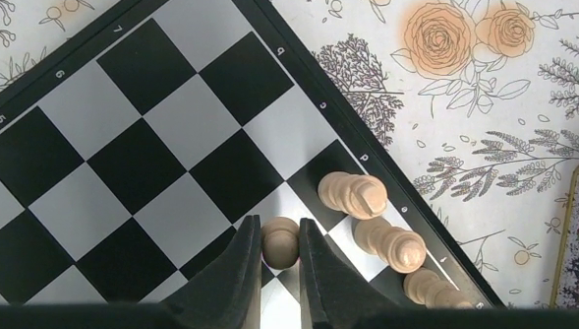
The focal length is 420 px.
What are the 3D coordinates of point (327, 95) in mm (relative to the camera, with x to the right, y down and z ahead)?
(18, -32, 199)

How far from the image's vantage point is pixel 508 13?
22.8 cm

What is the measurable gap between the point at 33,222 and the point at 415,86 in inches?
7.61

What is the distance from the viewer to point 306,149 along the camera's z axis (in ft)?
0.648

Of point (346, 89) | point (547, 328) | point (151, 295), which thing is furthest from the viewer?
point (346, 89)

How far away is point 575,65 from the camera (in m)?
0.233

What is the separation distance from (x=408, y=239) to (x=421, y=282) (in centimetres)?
4.9

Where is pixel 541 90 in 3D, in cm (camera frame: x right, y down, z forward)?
(13.8, -4.1, 23.0)

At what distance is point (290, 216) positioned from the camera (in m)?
0.197

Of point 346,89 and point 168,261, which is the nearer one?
point 168,261

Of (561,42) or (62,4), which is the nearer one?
(62,4)

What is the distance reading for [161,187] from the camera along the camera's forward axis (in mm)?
190

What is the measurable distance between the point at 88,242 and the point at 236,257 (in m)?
0.113

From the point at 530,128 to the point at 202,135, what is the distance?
175mm

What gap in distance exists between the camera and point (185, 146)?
191 mm

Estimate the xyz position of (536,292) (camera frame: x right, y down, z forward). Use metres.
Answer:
(0.137, 0.071, 0.231)

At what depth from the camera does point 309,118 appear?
19.8 cm

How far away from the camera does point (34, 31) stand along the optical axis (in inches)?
7.81

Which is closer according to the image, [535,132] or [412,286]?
[412,286]

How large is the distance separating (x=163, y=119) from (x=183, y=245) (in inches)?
2.26

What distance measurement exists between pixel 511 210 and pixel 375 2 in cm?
13.3

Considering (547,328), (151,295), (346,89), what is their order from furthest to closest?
(346,89)
(151,295)
(547,328)

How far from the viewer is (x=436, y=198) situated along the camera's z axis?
22.3 cm
